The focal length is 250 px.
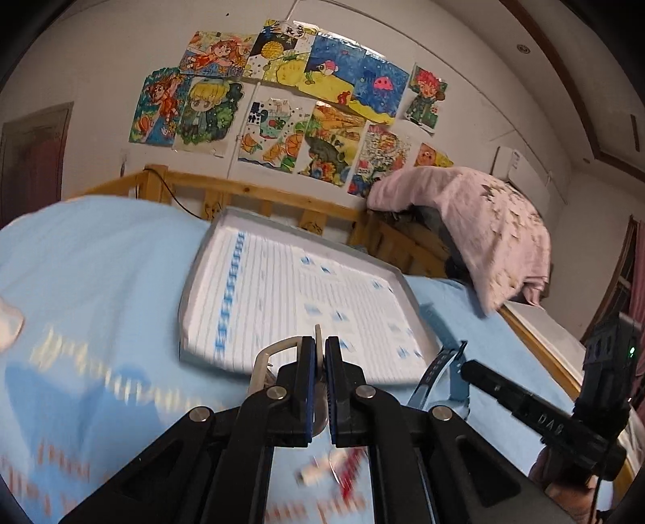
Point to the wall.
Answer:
[100, 144]

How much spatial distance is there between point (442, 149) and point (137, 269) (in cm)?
147.3

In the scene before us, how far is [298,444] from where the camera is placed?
63mm

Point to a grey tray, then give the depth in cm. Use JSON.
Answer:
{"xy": [193, 278], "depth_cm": 25.1}

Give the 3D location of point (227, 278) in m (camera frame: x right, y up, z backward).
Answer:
(-0.114, 0.003, -0.298)

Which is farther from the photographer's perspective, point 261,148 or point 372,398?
point 261,148

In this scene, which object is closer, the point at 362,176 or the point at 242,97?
the point at 242,97

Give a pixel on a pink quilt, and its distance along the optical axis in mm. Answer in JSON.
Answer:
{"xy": [483, 217], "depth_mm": 558}

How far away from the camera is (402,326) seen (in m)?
0.401

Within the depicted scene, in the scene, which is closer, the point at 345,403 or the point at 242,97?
the point at 345,403

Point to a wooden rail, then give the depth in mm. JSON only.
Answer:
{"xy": [258, 193], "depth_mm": 1022}

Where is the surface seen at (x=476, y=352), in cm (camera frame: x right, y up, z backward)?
(29.1, -13.2, -37.7)

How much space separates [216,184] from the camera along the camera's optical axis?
956 mm

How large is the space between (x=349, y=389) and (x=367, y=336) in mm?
277

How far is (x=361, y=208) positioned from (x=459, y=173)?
622 millimetres

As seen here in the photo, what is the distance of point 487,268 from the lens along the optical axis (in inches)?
20.11

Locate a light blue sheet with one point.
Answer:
(100, 258)

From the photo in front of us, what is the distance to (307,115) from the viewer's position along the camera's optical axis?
3.045 ft

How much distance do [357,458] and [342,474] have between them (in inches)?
0.97

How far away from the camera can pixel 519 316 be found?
0.509 meters

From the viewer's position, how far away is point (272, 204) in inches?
42.42

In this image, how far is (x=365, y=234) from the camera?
1.209 metres
